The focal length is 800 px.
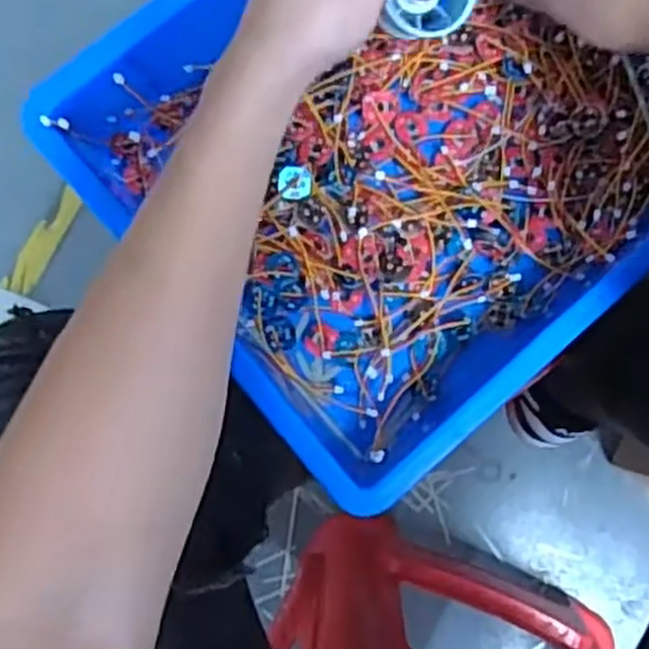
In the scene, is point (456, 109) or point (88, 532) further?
point (456, 109)

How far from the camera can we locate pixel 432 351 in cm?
48.3

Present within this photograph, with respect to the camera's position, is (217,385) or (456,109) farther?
(456,109)

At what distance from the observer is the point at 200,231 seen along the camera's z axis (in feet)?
1.034

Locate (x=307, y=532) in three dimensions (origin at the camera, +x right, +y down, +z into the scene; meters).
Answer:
(-0.017, 0.239, 0.946)

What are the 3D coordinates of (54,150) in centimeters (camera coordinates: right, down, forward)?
(-14.2, -9.3, 43.8)

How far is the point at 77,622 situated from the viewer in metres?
0.252

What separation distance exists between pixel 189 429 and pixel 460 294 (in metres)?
0.230

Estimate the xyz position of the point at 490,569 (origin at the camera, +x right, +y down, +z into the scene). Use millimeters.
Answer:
(192, 280, 919)

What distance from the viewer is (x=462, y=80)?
490mm

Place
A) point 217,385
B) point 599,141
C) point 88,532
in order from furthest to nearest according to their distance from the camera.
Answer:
1. point 599,141
2. point 217,385
3. point 88,532

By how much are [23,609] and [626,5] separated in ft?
1.054

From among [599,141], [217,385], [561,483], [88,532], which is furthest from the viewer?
[561,483]

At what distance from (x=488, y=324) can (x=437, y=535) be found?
50.2 cm

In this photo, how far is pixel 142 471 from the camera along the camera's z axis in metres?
0.280

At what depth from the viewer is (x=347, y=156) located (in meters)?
0.493

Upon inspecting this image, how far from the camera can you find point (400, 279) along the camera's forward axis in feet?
1.593

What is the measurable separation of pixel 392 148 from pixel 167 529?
0.290m

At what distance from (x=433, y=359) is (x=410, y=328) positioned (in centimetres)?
2.4

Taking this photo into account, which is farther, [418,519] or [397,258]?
[418,519]

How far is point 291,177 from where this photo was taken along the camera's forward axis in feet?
1.603

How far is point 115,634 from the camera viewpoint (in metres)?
0.261

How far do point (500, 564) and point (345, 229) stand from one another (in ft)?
1.894
